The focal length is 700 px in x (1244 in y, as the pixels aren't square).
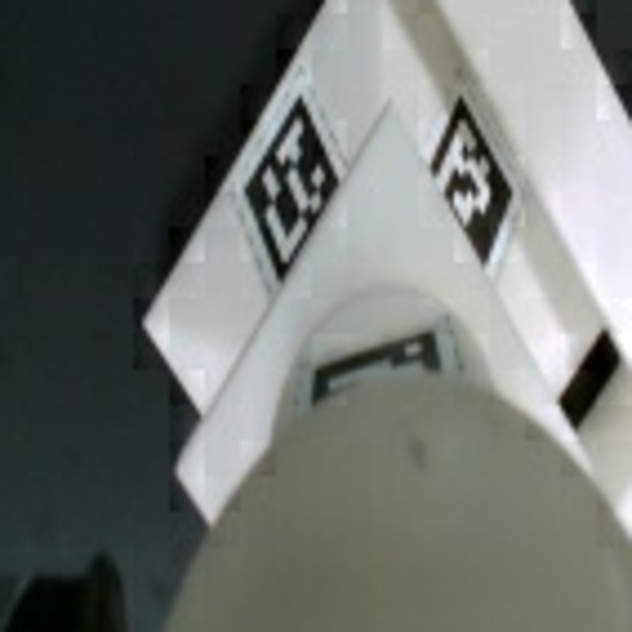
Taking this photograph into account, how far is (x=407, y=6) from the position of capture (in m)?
0.168

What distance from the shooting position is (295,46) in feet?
0.597

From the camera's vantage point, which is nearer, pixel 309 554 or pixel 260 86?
pixel 309 554

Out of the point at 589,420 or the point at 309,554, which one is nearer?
the point at 309,554

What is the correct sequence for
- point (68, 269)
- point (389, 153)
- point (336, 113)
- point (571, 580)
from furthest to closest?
point (68, 269) → point (336, 113) → point (389, 153) → point (571, 580)

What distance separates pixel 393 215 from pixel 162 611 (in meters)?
0.116

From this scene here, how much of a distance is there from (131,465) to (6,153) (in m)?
0.056

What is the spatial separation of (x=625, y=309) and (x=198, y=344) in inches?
4.09

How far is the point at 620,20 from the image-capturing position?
176 millimetres

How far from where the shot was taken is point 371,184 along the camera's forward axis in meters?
0.126

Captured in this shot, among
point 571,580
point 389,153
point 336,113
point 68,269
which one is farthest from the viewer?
point 68,269

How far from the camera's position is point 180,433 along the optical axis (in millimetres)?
200

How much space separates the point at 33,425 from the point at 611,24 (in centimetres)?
16.7

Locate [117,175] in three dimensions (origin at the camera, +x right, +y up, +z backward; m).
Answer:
(-0.051, 0.021, -0.190)

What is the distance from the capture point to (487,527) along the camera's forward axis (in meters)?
0.068

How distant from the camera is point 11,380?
0.201 meters

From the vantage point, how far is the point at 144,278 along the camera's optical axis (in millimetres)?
194

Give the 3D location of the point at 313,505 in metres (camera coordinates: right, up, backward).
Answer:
(0.000, -0.011, -0.073)

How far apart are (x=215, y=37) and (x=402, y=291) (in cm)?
8.0

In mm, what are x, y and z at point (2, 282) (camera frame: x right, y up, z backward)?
(-82, 5, -196)

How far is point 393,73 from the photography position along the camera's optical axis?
6.61 inches

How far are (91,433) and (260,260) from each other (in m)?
0.060

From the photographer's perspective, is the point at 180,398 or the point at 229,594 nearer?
the point at 229,594
